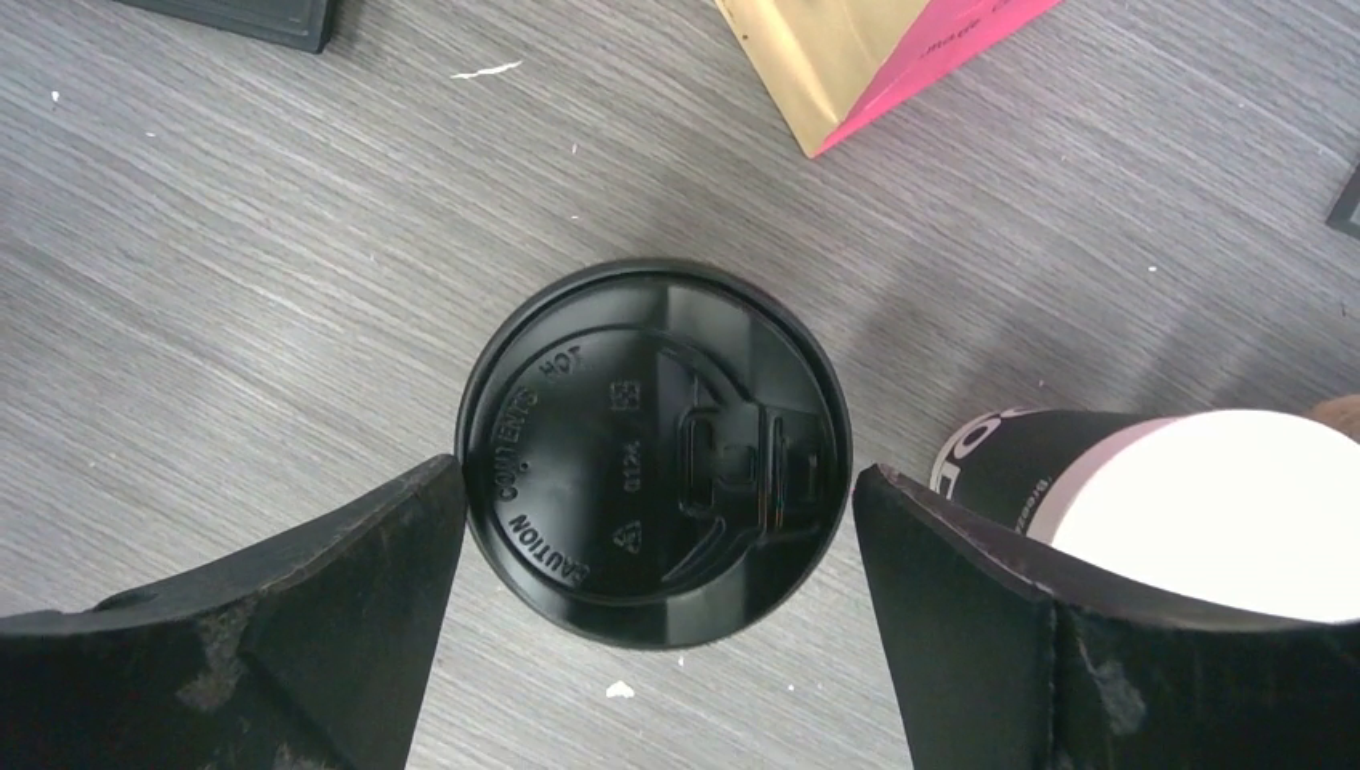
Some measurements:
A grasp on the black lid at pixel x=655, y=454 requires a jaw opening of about 83 mm.
